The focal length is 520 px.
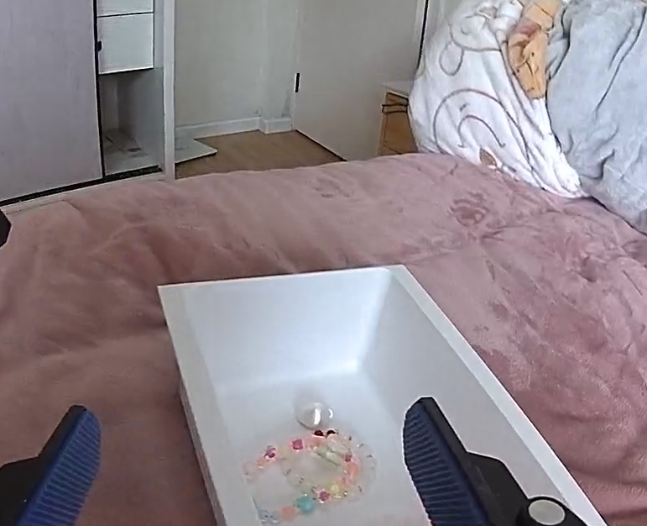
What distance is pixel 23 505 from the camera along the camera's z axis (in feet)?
0.231

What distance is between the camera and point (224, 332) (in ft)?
1.154

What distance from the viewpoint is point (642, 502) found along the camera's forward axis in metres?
0.331

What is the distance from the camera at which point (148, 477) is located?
0.978 feet

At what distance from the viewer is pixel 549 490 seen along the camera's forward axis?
9.50 inches

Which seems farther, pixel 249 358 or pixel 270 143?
pixel 270 143

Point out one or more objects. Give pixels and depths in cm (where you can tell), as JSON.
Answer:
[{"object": "pastel bead bracelet", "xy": [308, 470]}, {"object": "white tray", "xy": [237, 319], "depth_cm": 34.9}]

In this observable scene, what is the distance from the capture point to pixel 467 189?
759 millimetres

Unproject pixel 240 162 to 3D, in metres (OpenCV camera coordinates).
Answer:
(-0.359, -0.442, 2.216)

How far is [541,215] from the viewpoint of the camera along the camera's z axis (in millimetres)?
747

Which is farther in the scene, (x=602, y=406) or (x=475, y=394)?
(x=602, y=406)

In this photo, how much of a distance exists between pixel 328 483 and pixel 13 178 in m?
1.562

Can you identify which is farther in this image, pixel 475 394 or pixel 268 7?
pixel 268 7

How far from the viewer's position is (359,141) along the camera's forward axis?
226.7cm

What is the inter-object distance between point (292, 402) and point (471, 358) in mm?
145

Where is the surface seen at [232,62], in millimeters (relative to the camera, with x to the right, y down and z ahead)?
(-423, -975, 2345)

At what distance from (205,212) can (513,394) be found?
14.12 inches

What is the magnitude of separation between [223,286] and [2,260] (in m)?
0.256
